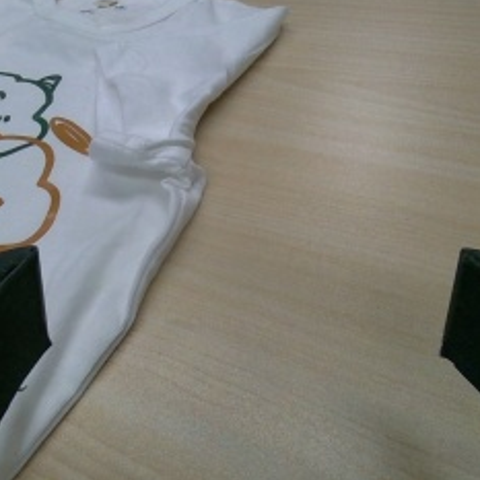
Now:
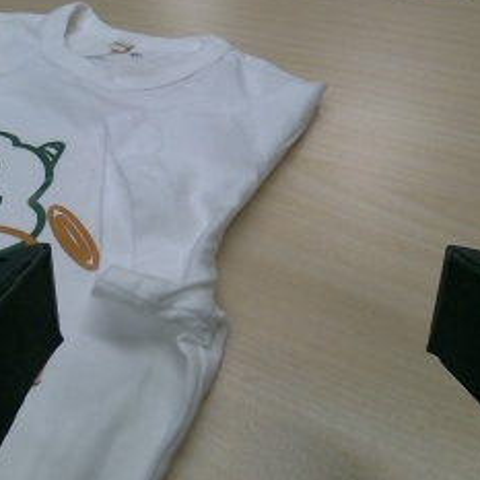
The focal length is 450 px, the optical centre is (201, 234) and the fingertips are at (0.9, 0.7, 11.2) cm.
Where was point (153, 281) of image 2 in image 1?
[139, 138]
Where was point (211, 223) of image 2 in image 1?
[187, 106]
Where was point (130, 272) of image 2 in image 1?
[120, 134]
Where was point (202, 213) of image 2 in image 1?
[181, 105]
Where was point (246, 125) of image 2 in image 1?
[217, 41]
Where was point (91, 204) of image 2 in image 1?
[87, 113]
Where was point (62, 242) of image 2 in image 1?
[64, 139]
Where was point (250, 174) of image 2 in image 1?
[221, 73]
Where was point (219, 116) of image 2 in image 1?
[193, 38]
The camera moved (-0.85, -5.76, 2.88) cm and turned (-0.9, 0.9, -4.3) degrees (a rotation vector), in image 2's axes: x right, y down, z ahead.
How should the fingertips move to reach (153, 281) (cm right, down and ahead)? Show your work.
In image 1: (139, 138)
Lens distortion: small
Corrected for the turn = (139, 138) rotated by (0.9, -0.9, 4.3) degrees = (139, 126)
Disparity in y = 126 - 281 = -155 px
Pixels from centre = 126 - 234 = -108 px
Depth = (focal length * move down - pixels from centre * move ahead) / disparity = (450 * (-5.76) - (-108) * 2.88) / (-155) = (-2592 - (-311.04)) / (-155) = -2280.96 / (-155) = 14.7 cm
Right of the camera = (x - centre x) * depth / focal length = (153 - 201) * 14.7 / 450 = -1.6 cm
Down from the camera = (y - centre y) * depth / focal length = (281 - 234) * 14.7 / 450 = 1.5 cm
Offset = (right, down, depth) - fingertips = (-1.6, 1.5, 14.7) - (0.9, 0.7, 11.2) = (-2.5, 0.8, 3.5) cm
Between the fingers? no
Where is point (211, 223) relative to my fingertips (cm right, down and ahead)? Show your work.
In image 1: (187, 106)
Lens distortion: small
Corrected for the turn = (187, 106) rotated by (0.9, -0.9, 4.3) degrees = (190, 97)
Disparity in y = 97 - 223 = -126 px
Pixels from centre = 97 - 234 = -137 px
Depth = (focal length * move down - pixels from centre * move ahead) / disparity = (450 * (-5.76) - (-137) * 2.88) / (-126) = (-2592 - (-394.56)) / (-126) = -2197.44 / (-126) = 17.4 cm
Right of the camera = (x - centre x) * depth / focal length = (211 - 201) * 17.4 / 450 = 0.4 cm
Down from the camera = (y - centre y) * depth / focal length = (223 - 234) * 17.4 / 450 = -0.4 cm
Offset = (right, down, depth) - fingertips = (0.4, -0.4, 17.4) - (0.9, 0.7, 11.2) = (-0.5, -1.1, 6.2) cm
Between the fingers? no
